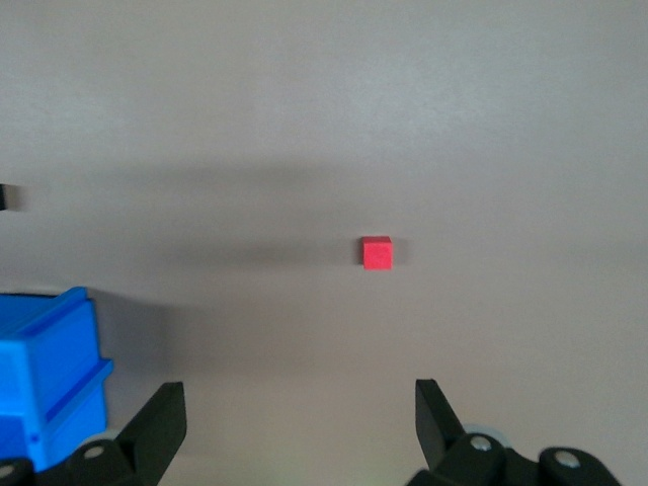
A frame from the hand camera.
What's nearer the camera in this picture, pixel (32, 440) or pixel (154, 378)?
Pixel (32, 440), I think.

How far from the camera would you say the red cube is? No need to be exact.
The red cube sits about 49 cm away.

